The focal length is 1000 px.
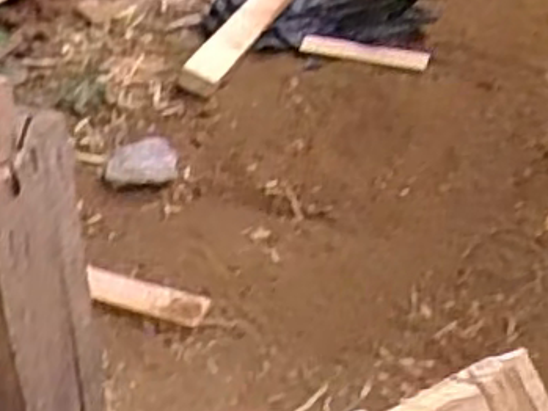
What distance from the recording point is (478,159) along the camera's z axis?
111.8 centimetres

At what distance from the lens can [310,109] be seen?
1.202m

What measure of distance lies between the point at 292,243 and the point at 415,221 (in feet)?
0.430

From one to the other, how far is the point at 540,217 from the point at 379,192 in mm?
168

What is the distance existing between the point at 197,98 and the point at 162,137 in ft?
0.296

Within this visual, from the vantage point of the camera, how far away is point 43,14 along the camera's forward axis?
1.457 metres

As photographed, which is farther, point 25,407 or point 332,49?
point 332,49

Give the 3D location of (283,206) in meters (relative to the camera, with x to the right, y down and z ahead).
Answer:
(0.010, 0.001, 1.076)

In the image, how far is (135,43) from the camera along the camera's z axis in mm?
1357

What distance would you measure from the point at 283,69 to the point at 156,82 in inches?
6.37

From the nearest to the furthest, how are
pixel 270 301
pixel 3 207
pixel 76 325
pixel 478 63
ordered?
pixel 3 207 → pixel 76 325 → pixel 270 301 → pixel 478 63

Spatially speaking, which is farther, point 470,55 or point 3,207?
point 470,55

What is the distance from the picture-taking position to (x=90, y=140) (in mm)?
1164

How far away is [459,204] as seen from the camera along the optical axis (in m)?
1.074

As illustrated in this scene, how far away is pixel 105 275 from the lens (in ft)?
3.176

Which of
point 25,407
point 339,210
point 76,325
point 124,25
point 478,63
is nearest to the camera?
point 25,407

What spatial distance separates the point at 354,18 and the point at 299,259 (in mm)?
453

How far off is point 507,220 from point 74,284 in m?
0.595

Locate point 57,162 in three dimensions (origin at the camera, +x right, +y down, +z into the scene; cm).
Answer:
(-11.8, -2.4, 53.8)

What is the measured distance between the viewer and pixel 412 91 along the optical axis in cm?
122.4

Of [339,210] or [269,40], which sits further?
[269,40]

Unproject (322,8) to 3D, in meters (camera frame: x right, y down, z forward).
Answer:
(0.066, -0.270, 1.381)

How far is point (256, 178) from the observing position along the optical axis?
43.28 inches
